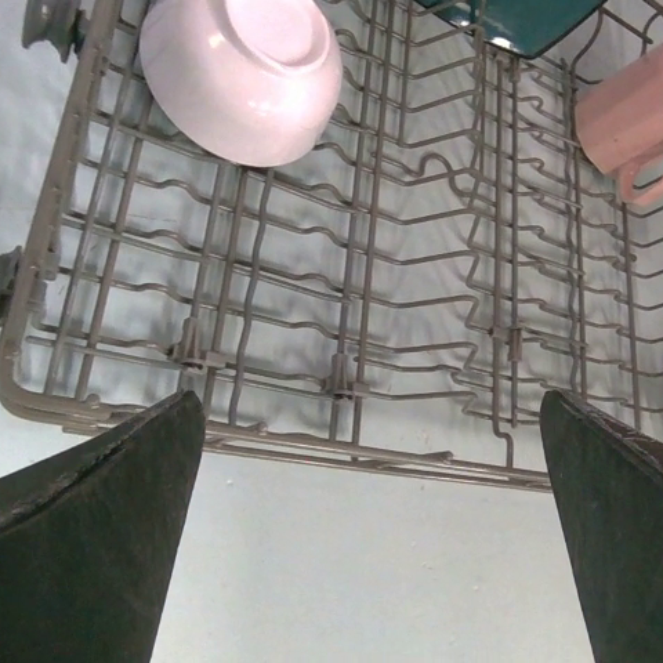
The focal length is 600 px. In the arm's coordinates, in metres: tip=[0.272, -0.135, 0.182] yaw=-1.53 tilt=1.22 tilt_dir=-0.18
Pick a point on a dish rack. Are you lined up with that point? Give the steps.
Dish rack: at (369, 290)
Spot straight below the gripper: (196, 452)
Offset right in the image ≈ 0.094 m
Offset up in the image ≈ 0.100 m
Image right, in the arm's axes = (cos(yaw), sin(yaw)) = (cos(-1.53), sin(-1.53)) = (0.041, -0.999)
Image up, in the arm's axes = (-sin(yaw), cos(yaw)) = (0.999, 0.041)
Move = offset right × image right + offset up × image up = 0.094 × (0.041, -0.999) + 0.100 × (0.999, 0.041) = (0.104, -0.090) m
New position = tip + move = (0.272, -0.135) + (0.104, -0.090) = (0.376, -0.225) m
Length of the move = √(0.104² + (-0.090)²) = 0.138 m
Lined up (within 0.02 m)? 0.138 ≥ 0.02, so no
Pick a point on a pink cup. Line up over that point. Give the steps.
Pink cup: at (649, 111)
Spot straight below the gripper: (196, 452)
Offset right in the image ≈ 0.301 m
Offset up in the image ≈ 0.260 m
Image right, in the arm's axes = (cos(yaw), sin(yaw)) = (cos(-1.53), sin(-1.53)) = (0.041, -0.999)
Image up, in the arm's axes = (-sin(yaw), cos(yaw)) = (0.999, 0.041)
Move = offset right × image right + offset up × image up = 0.301 × (0.041, -0.999) + 0.260 × (0.999, 0.041) = (0.272, -0.290) m
New position = tip + move = (0.272, -0.135) + (0.272, -0.290) = (0.544, -0.425) m
Length of the move = √(0.272² + (-0.290)²) = 0.398 m
Lined up to begin with (within 0.02 m)? 0.398 ≥ 0.02, so no
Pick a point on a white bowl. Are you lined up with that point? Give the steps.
White bowl: at (239, 55)
Spot straight below the gripper: (196, 452)
Offset right in the image ≈ -0.009 m (as if seen from straight overhead; perspective puts the point's pixel right of the landing spot)
Offset up in the image ≈ 0.185 m
Image right, in the arm's axes = (cos(yaw), sin(yaw)) = (cos(-1.53), sin(-1.53)) = (0.041, -0.999)
Image up, in the arm's axes = (-sin(yaw), cos(yaw)) = (0.999, 0.041)
Move = offset right × image right + offset up × image up = -0.009 × (0.041, -0.999) + 0.185 × (0.999, 0.041) = (0.184, 0.017) m
New position = tip + move = (0.272, -0.135) + (0.184, 0.017) = (0.456, -0.118) m
Length of the move = √(0.184² + 0.017²) = 0.185 m
Lined up (within 0.02 m)? 0.185 ≥ 0.02, so no
